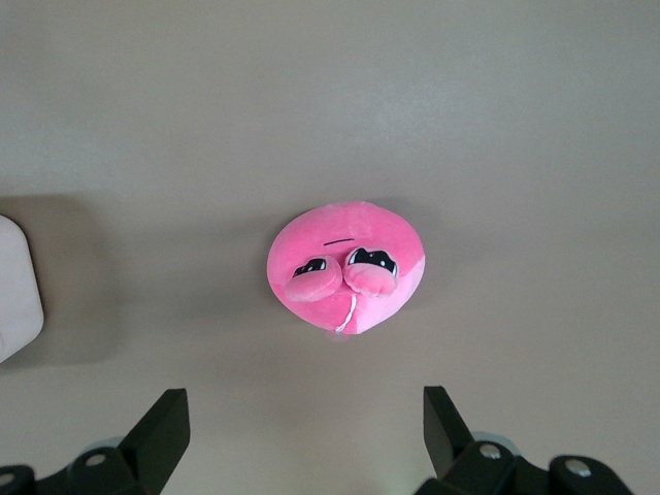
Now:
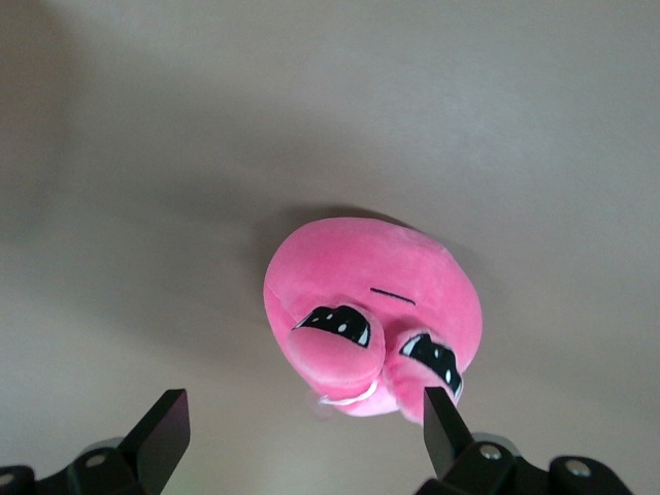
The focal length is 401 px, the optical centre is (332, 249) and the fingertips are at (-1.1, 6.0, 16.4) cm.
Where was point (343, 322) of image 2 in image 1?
[310, 266]
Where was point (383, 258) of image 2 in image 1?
[323, 224]
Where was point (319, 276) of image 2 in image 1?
[292, 255]
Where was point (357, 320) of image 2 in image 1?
[317, 261]
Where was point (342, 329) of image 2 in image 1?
[310, 269]
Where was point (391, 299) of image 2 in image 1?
[337, 244]
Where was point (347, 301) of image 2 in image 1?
[311, 258]
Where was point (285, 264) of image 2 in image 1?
[272, 262]
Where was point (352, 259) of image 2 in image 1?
[305, 235]
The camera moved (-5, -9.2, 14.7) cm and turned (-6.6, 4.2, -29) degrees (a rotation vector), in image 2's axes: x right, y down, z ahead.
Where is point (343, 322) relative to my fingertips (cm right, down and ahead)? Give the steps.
Same point in image 1: (310, 266)
Lens distortion: small
Corrected for the turn = (310, 266) rotated by (6.6, -4.2, 29) degrees = (287, 201)
Disparity in y = 201 − 322 = -121 px
Pixels from centre = 201 − 249 = -48 px
Depth = (focal length × move down − pixels from centre × move ahead) / disparity = (401 × (-9.2) − (-48) × 14.7) / (-121) = (-3689.2 − (-705.6)) / (-121) = -2983.6 / (-121) = 24.7 cm
Right of the camera = (x − centre x) × depth / focal length = (343 − 332) × 24.7 / 401 = 0.7 cm
Down from the camera = (y − centre y) × depth / focal length = (322 − 249) × 24.7 / 401 = 4.5 cm
From the fingertips = (right, down, depth) − fingertips = (0.7, 4.5, 24.7) − (-1.1, 6.0, 16.4) = (1.8, -1.5, 8.3) cm
Between the fingers? no
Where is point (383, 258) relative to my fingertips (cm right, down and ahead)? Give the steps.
Same point in image 1: (323, 224)
Lens distortion: small
Corrected for the turn = (323, 224) rotated by (6.6, -4.2, 29) degrees = (319, 170)
Disparity in y = 170 − 258 = -88 px
Pixels from centre = 170 − 249 = -79 px
Depth = (focal length × move down − pixels from centre × move ahead) / disparity = (401 × (-9.2) − (-79) × 14.7) / (-88) = (-3689.2 − (-1161.3)) / (-88) = -2527.9 / (-88) = 28.7 cm
Right of the camera = (x − centre x) × depth / focal length = (383 − 332) × 28.7 / 401 = 3.7 cm
Down from the camera = (y − centre y) × depth / focal length = (258 − 249) × 28.7 / 401 = 0.6 cm
From the fingertips = (right, down, depth) − fingertips = (3.7, 0.6, 28.7) − (-1.1, 6.0, 16.4) = (4.8, -5.4, 12.3) cm
Between the fingers? no
